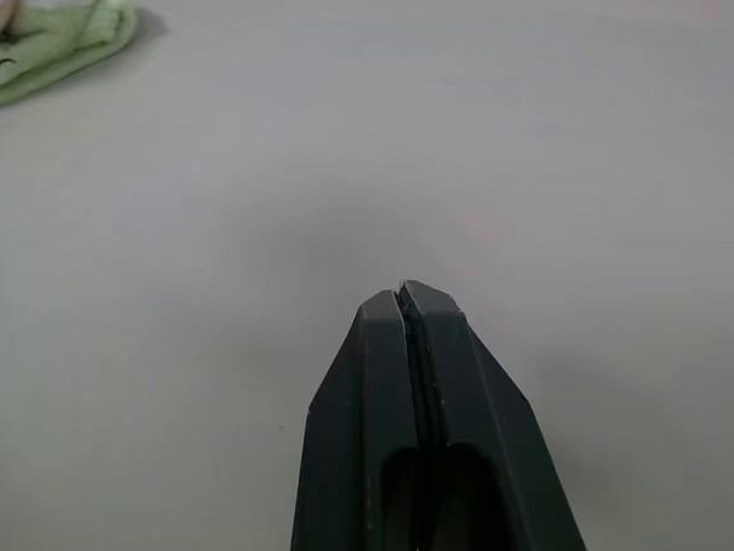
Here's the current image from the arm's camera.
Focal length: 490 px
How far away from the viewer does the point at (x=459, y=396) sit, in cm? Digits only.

6.3

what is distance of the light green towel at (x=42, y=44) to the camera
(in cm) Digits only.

32.0

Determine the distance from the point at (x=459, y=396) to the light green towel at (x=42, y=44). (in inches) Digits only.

15.2

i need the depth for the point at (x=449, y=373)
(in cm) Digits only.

6.5

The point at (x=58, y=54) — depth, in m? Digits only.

0.330

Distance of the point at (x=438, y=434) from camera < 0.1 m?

yes

